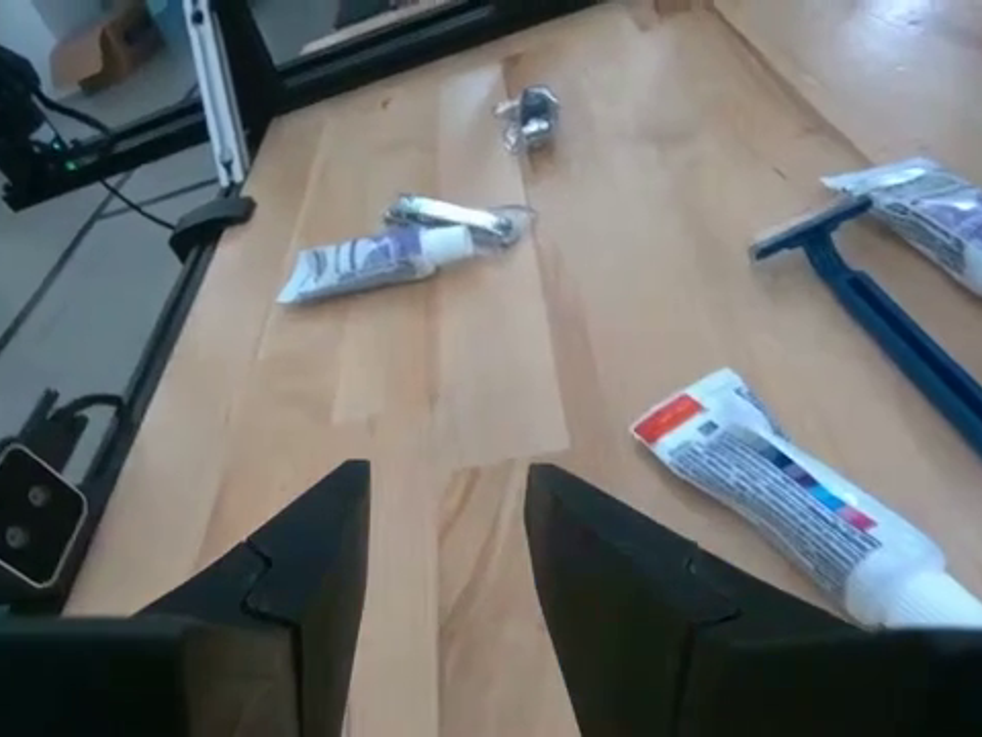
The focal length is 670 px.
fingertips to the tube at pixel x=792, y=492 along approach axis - 5 centimetres
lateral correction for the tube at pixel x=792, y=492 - Right
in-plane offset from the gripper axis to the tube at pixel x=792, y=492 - Right by 9 centimetres, then down by 3 centimetres
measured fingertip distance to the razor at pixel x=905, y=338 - 17 centimetres
